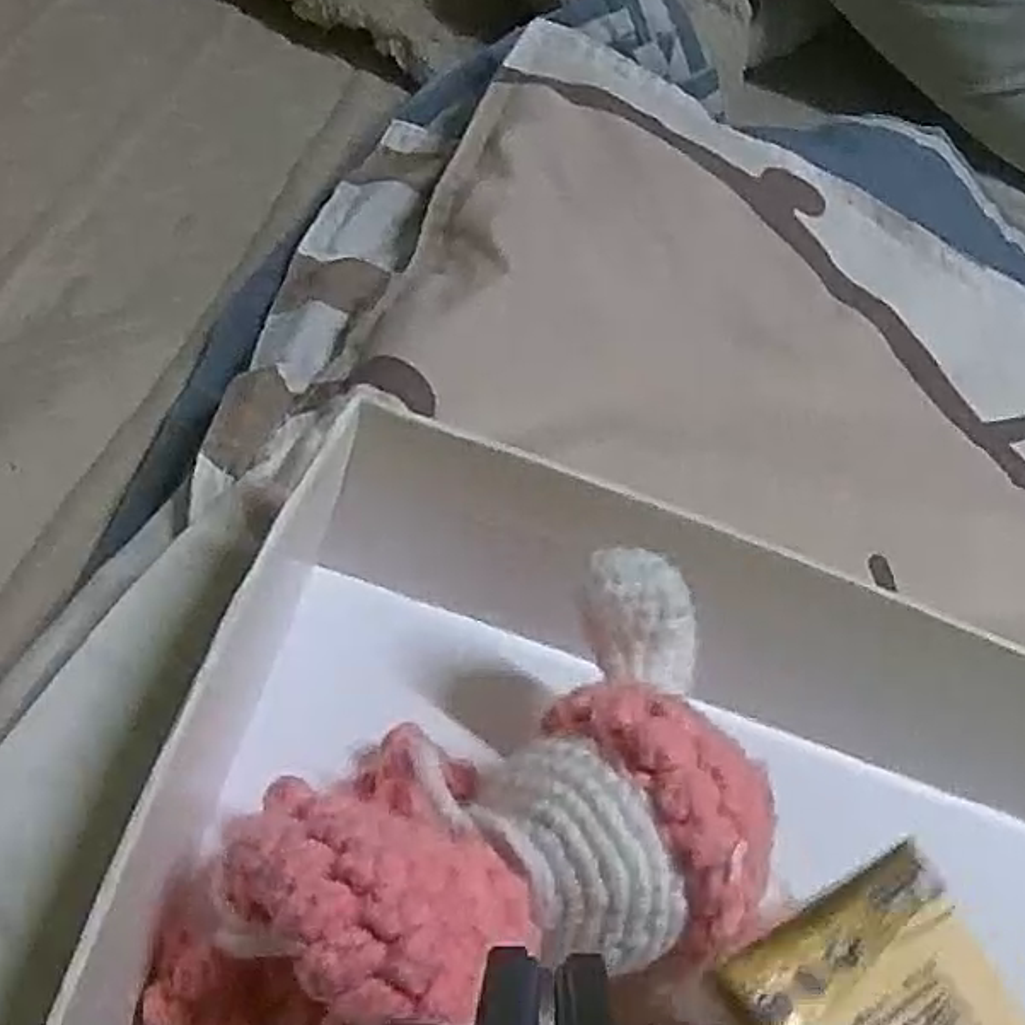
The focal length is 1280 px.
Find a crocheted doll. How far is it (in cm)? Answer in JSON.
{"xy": [367, 897], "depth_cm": 18.5}
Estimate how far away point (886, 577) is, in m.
0.356
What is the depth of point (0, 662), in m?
0.257
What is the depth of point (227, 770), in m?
0.243
